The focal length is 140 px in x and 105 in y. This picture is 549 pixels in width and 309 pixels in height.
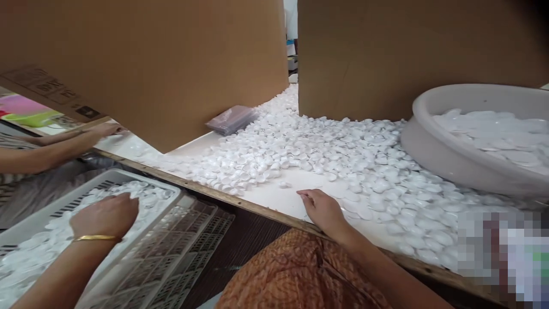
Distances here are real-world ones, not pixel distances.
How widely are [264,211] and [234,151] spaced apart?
29.4 cm

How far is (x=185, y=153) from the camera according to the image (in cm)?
53.5

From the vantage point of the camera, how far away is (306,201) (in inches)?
12.29

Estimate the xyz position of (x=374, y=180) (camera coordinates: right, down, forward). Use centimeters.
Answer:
(27.4, 10.1, 36.7)

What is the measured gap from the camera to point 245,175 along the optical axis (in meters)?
0.419

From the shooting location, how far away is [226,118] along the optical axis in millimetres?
588

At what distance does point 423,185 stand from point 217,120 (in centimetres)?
71.6

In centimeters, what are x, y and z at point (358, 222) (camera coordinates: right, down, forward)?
(19.4, 21.0, 31.0)

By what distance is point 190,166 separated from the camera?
0.481 metres

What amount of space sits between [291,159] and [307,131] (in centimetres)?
16.5

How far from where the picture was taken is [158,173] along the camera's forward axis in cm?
45.8

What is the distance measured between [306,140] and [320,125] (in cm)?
13.1

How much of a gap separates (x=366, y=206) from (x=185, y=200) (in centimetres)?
60.5

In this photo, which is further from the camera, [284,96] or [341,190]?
[284,96]

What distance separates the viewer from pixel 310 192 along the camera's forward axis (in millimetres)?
314

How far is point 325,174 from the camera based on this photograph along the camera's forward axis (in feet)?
1.330

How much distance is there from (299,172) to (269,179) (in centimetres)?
10.1

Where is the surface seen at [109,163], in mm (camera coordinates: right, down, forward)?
(-945, 80, 780)

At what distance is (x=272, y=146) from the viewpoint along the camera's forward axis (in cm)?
47.1
